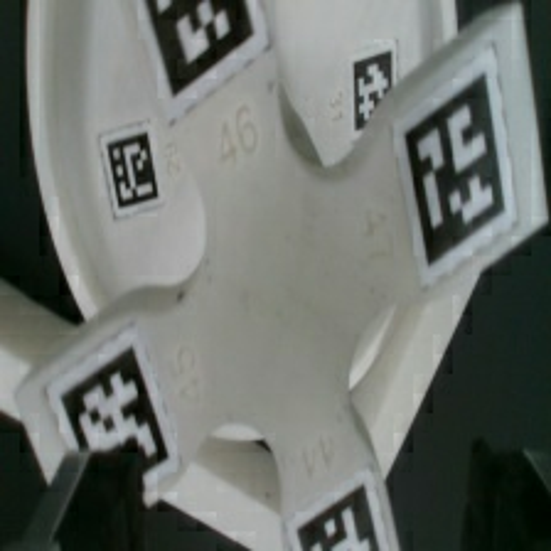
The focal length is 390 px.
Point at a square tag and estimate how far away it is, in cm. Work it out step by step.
Pixel: (451, 151)
Edges: (401, 177), (507, 159)
Size in pixels = sqrt((507 - 401)^2 + (177 - 159)^2) = 108 px
Physical size: about 2.6 cm
Distance from the camera = focal length * physical size / size in pixels = 390 * 2.6 / 108 = 9.4 cm
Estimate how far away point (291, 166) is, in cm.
8.9
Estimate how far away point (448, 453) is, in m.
0.28
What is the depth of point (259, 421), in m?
0.10
